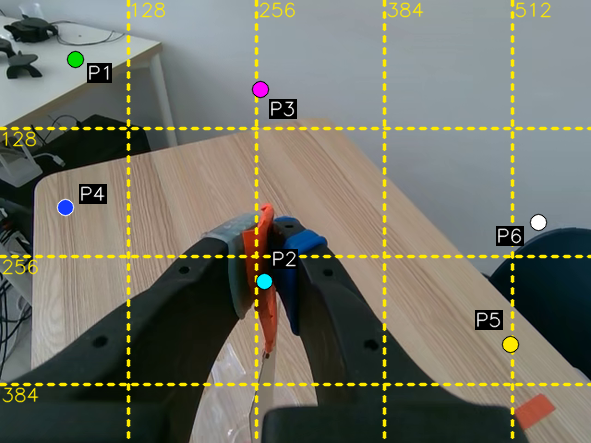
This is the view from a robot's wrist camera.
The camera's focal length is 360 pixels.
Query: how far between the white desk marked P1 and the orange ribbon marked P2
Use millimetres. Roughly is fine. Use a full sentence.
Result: The 3D distance between the white desk marked P1 and the orange ribbon marked P2 comes to 1178 mm.
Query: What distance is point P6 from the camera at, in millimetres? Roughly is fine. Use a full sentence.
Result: Point P6 lies at roughly 1016 mm from the camera.
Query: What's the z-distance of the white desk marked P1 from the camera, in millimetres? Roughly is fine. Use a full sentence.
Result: The camera is separated from the white desk marked P1 by 1001 mm.
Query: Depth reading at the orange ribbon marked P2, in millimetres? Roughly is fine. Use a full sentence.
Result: The camera is separated from the orange ribbon marked P2 by 119 mm.
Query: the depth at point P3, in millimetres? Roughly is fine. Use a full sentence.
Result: Point P3 is at a depth of 1085 mm.
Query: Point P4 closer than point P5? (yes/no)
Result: no
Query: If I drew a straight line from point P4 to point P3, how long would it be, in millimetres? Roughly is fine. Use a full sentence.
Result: Between point P4 and point P3, the distance is 667 mm.
